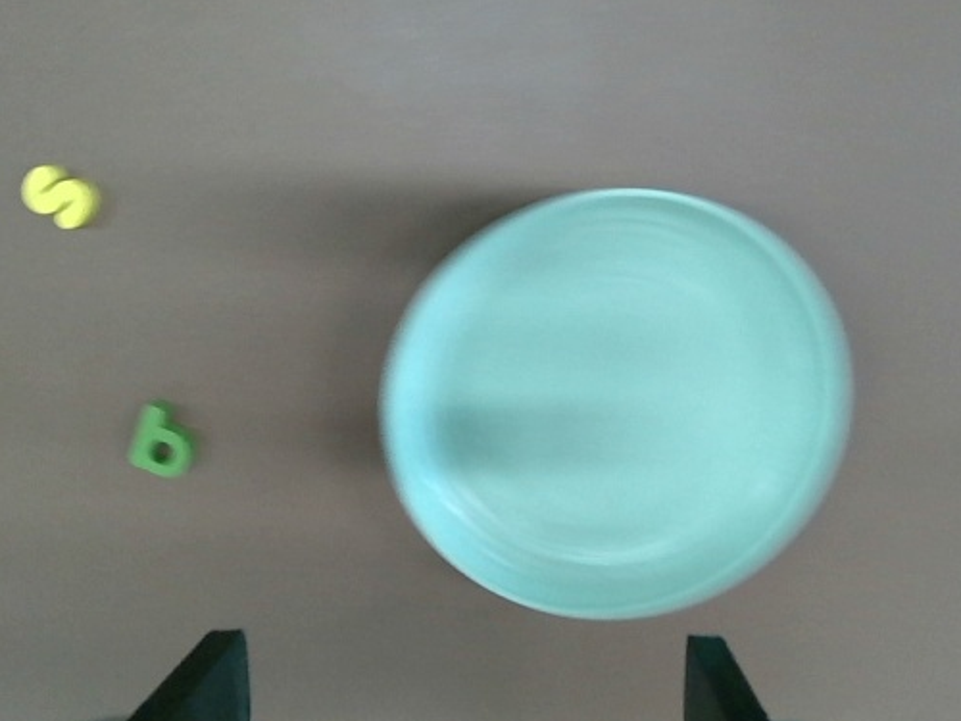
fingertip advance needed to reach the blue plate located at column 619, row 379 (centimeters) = 18
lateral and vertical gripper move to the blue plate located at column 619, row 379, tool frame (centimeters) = 6 right, 4 up
